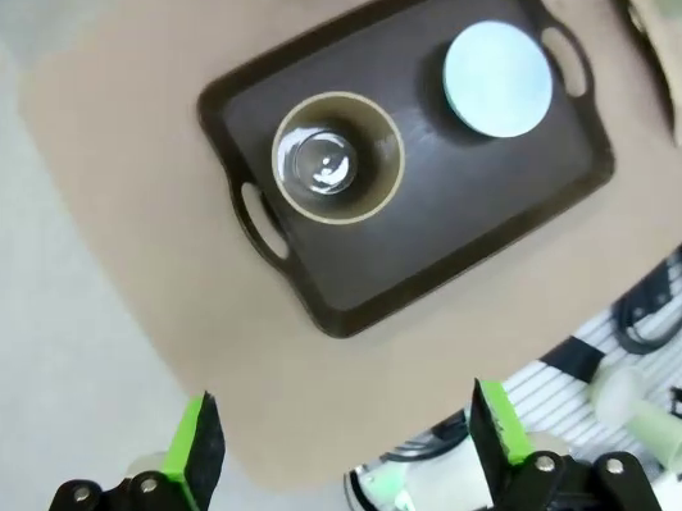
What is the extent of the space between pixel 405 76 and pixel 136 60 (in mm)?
280

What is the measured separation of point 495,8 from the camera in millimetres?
448

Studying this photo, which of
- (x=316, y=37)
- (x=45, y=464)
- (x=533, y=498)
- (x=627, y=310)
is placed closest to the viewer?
(x=533, y=498)

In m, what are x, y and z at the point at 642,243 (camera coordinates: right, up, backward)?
(0.393, 0.013, -0.518)

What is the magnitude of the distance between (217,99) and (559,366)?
63.1 cm

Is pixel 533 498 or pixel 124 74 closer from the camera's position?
pixel 533 498

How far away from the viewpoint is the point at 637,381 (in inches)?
26.35

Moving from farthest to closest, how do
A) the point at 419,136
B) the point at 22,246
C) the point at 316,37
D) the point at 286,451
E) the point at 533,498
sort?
the point at 22,246 → the point at 286,451 → the point at 419,136 → the point at 316,37 → the point at 533,498

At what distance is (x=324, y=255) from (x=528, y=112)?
250mm

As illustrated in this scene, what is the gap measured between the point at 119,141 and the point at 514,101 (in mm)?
397

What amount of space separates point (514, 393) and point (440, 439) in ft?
0.489

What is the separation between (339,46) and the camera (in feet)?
1.442

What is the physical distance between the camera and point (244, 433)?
19.56 inches

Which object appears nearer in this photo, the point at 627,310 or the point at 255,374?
the point at 255,374

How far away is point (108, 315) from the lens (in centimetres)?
131.7

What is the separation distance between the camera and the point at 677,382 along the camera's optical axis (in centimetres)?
73.9

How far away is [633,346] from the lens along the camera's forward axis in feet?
2.286

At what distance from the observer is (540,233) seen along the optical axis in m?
0.498

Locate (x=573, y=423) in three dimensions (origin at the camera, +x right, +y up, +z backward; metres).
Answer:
(0.414, -0.298, -0.718)

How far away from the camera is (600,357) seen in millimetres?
692

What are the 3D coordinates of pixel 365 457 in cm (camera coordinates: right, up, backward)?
(3.1, -24.2, -52.0)

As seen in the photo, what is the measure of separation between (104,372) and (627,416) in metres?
1.436
